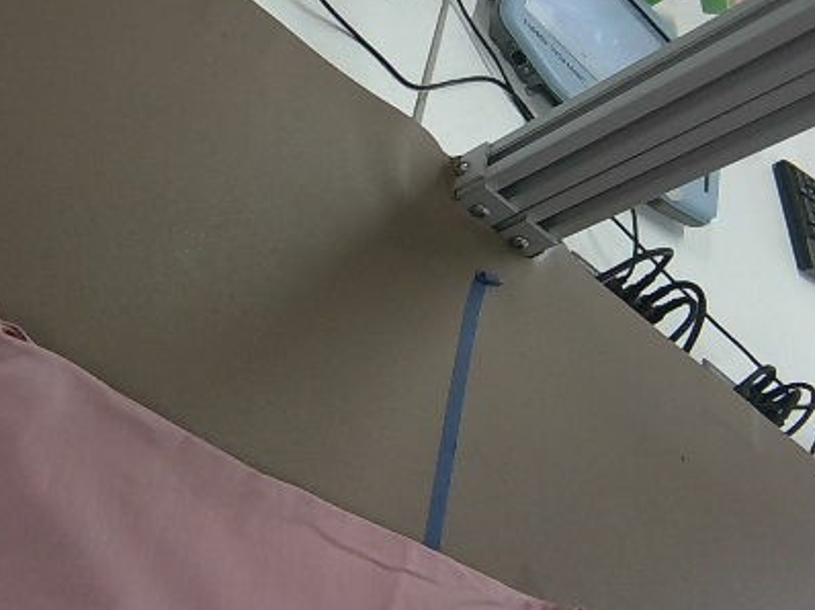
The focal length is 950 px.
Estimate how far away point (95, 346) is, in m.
0.356
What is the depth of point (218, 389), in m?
0.383
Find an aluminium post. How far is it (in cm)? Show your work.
Position in the image: (691, 95)
Edge pixels: (708, 21), (776, 142)
Size in pixels = √((776 − 708)² + (142 − 21)²) = 139 px
True size ≈ 6.4 cm
Distance from the camera = focal length × true size ÷ size in pixels = 950 × 6.4 ÷ 139 = 43.7 cm
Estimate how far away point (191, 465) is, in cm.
36.2
